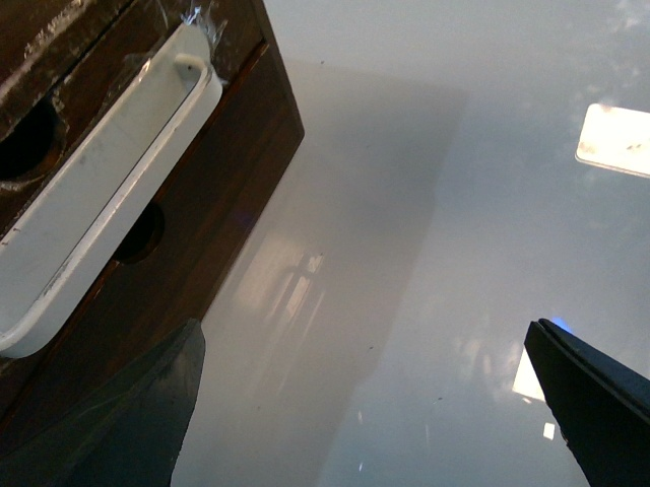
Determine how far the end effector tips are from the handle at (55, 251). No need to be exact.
16 centimetres.
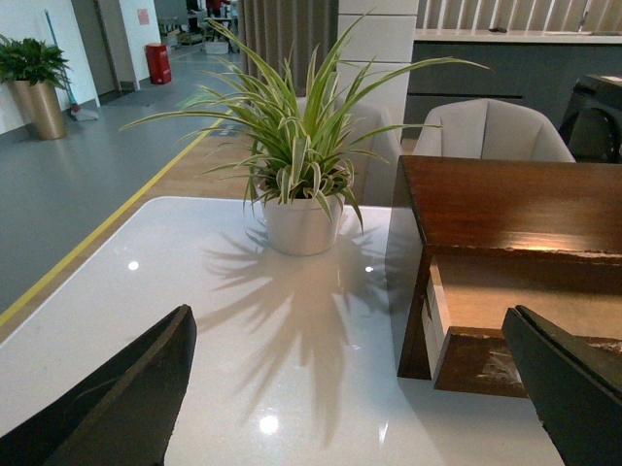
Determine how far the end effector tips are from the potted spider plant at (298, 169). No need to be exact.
40 centimetres.
